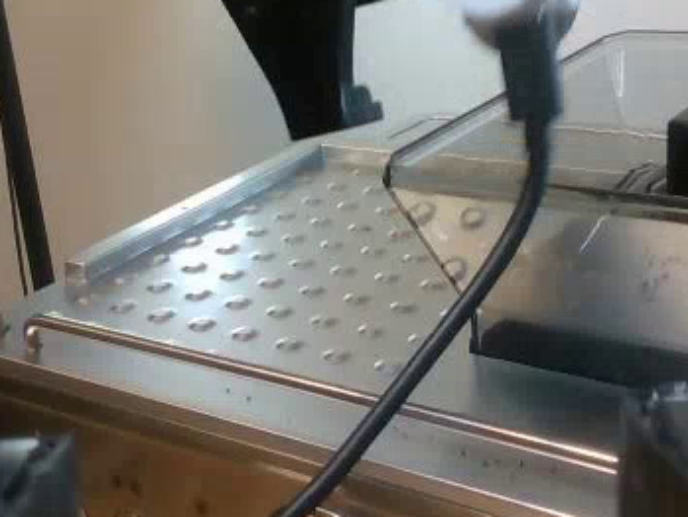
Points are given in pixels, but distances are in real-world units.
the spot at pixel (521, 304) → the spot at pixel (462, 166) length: 4.1cm
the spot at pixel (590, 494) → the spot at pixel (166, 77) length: 135.6cm
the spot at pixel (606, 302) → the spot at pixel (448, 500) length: 6.9cm
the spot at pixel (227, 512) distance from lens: 33.2cm
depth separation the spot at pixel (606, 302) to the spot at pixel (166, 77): 125.5cm
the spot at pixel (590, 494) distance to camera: 27.5cm
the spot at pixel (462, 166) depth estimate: 32.3cm
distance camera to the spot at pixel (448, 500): 28.5cm
